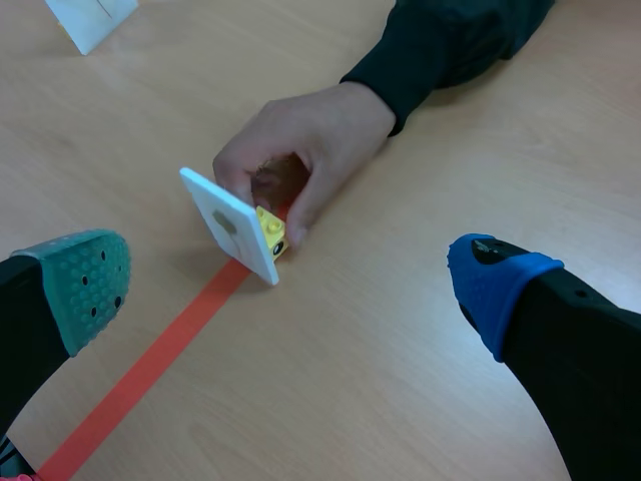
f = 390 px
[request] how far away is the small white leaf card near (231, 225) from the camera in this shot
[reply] Its depth is about 243 mm.
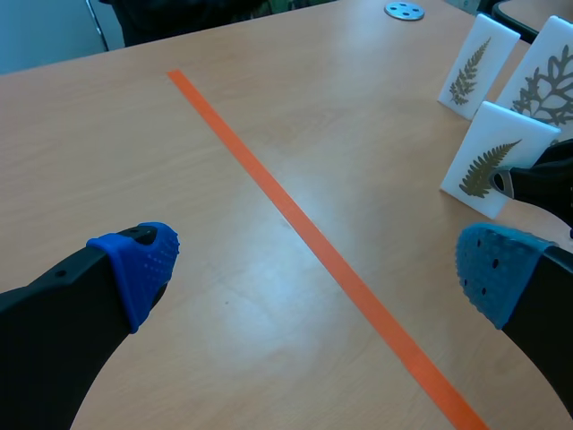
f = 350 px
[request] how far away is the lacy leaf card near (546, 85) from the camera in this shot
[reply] Its depth is about 343 mm.
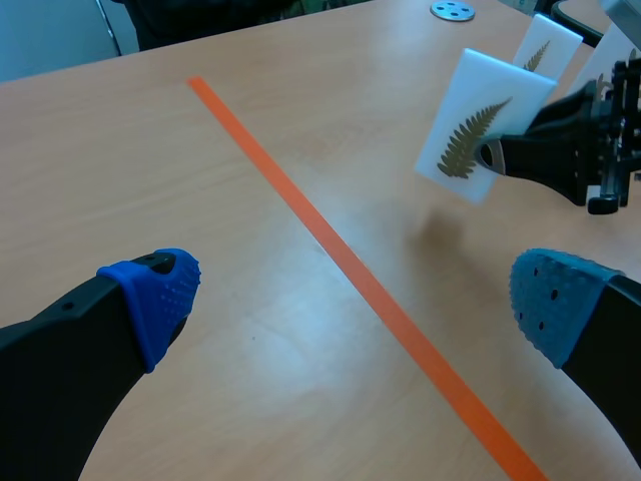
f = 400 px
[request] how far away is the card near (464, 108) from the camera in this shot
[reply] Its depth is about 278 mm.
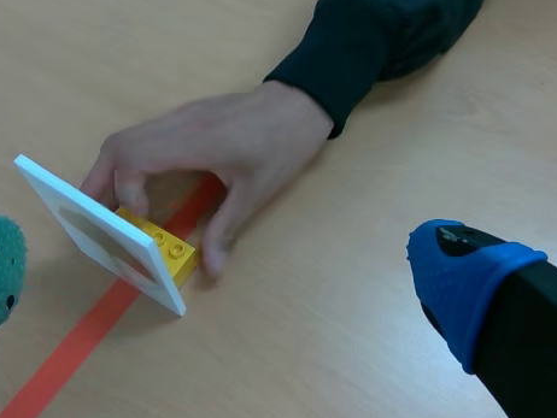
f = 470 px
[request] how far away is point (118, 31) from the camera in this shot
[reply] Its depth is about 437 mm.
